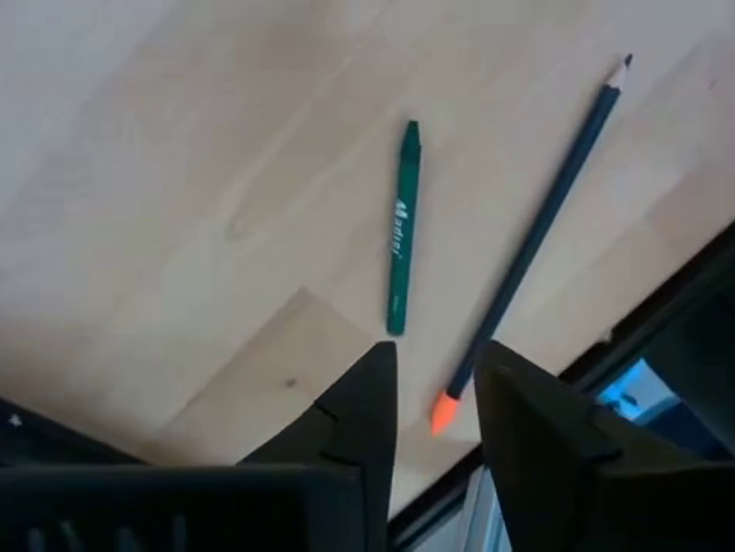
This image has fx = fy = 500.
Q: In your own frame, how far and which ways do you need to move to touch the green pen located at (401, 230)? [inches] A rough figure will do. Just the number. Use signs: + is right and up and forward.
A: 0, 0, 4
